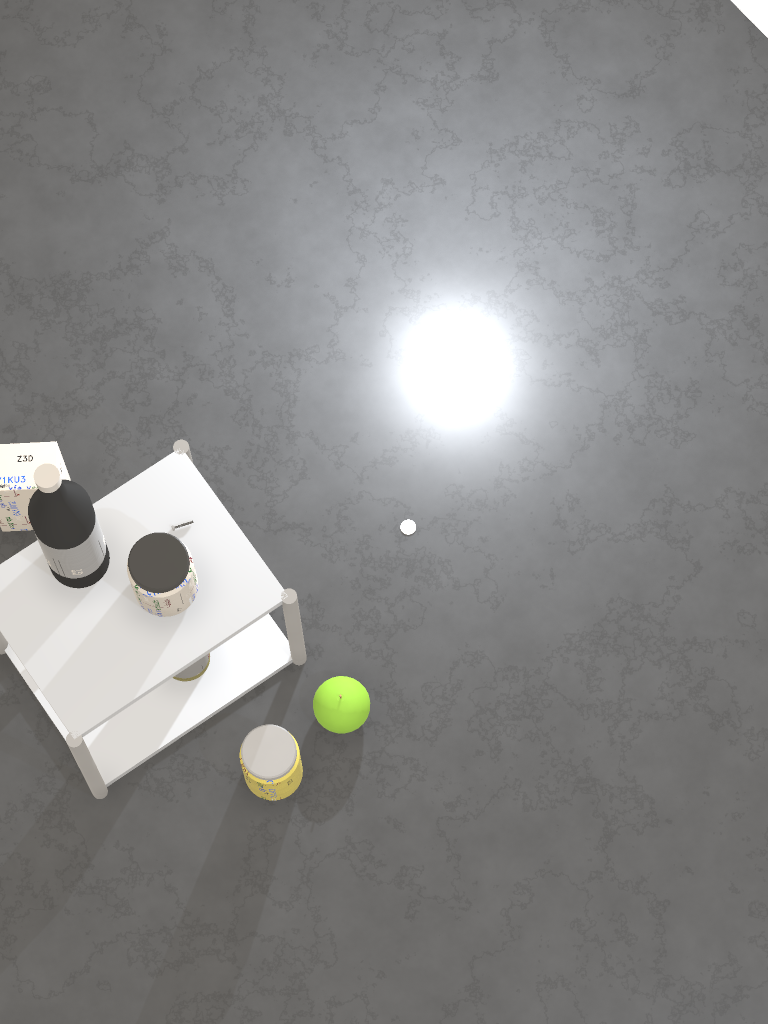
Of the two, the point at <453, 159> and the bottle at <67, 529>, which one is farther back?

point at <453, 159>

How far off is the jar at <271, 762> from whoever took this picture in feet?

11.1

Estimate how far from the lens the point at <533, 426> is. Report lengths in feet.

12.0

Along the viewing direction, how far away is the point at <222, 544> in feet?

10.9

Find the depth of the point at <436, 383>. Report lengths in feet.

12.1

